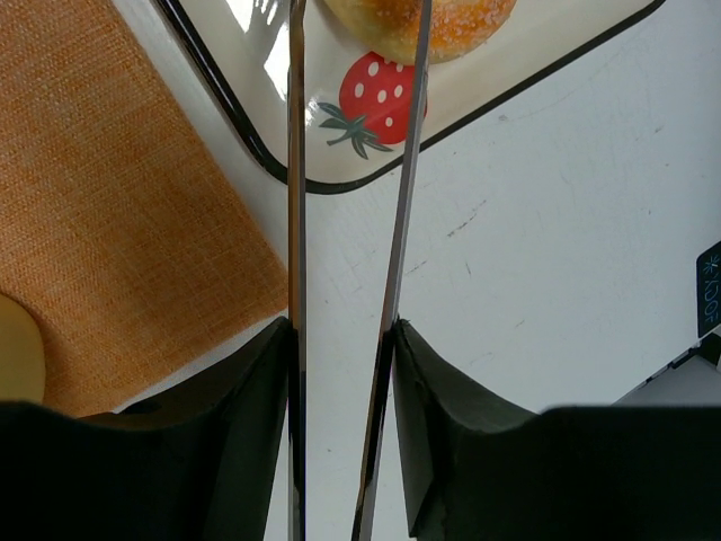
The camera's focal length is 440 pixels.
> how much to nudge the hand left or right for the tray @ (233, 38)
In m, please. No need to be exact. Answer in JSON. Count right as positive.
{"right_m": -0.05}
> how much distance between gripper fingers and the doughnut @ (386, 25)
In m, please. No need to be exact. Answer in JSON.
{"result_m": 0.13}
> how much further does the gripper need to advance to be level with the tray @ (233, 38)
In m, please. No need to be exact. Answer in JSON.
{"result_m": 0.12}
